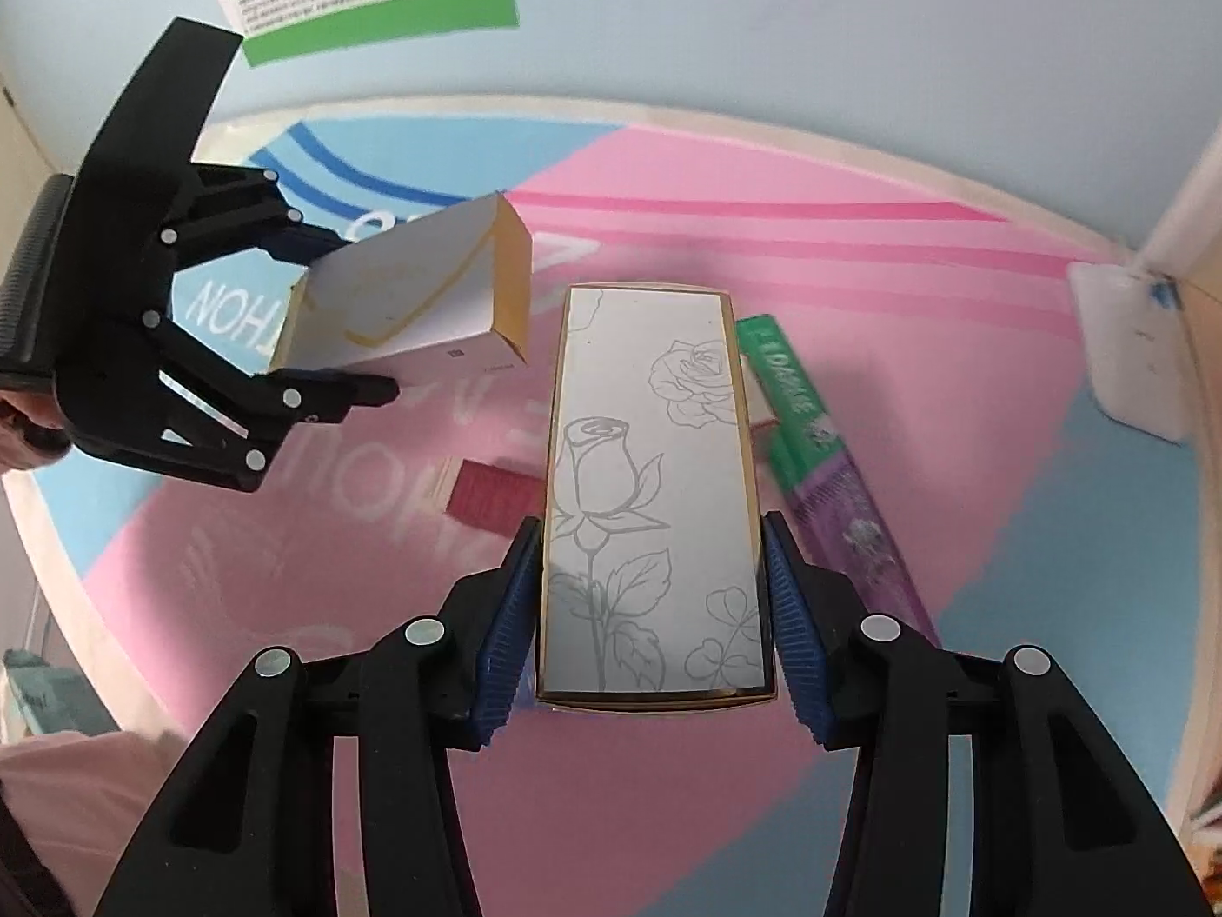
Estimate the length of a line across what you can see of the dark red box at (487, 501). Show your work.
Actual size ≈ 3.2 cm
Opposite edges: (484, 532), (491, 464)
Size in the image = √((491 - 484)² + (532 - 464)²) = 68 px
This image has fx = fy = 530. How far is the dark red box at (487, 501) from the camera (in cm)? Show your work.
Depth = focal length × actual size / size in the image = 530 × 3.2 / 68 = 24.9 cm
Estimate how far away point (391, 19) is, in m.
0.420
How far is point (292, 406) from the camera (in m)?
0.157
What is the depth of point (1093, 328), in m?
0.294
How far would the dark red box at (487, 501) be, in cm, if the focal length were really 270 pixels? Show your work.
Depth = focal length × actual size / size in the image = 270 × 3.2 / 68 = 12.7 cm
